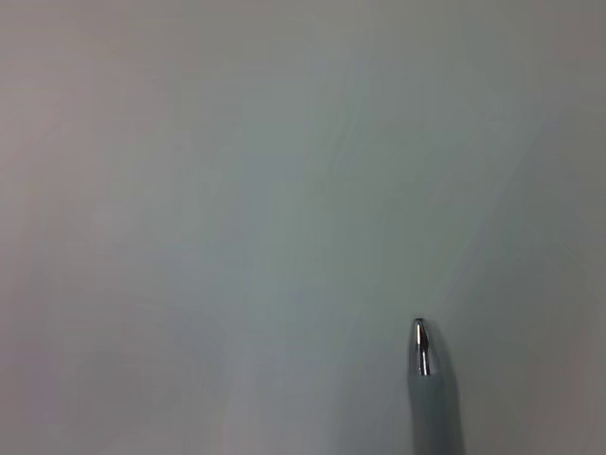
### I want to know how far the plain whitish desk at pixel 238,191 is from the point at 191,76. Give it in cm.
4.1 cm

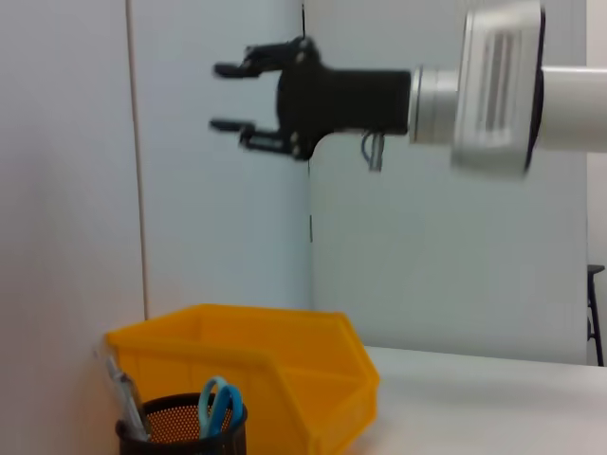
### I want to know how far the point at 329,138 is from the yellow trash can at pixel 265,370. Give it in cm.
53.0 cm

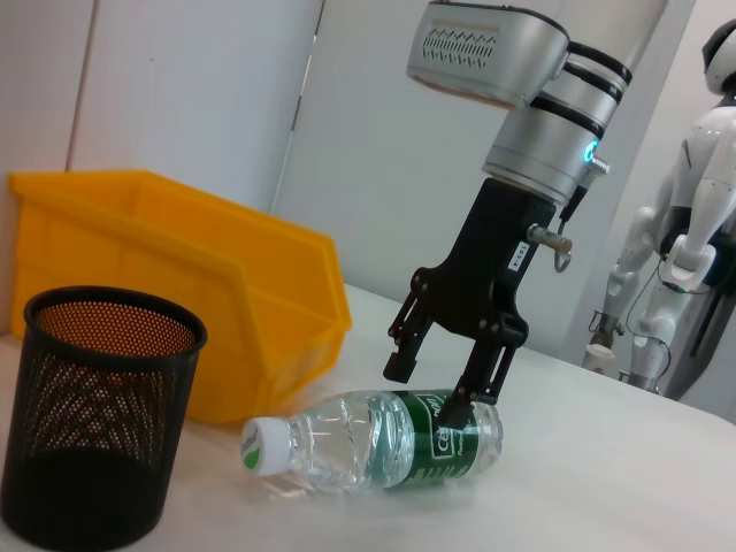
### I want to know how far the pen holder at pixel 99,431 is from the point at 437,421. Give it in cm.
20.3 cm

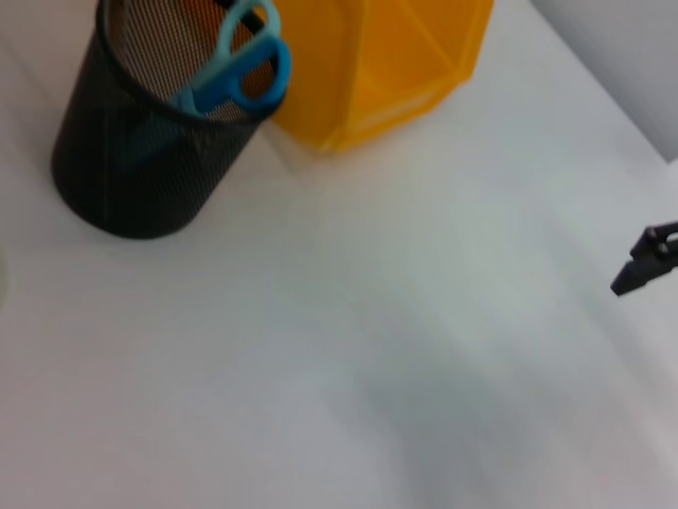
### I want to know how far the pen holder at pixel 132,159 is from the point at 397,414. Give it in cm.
20.0 cm

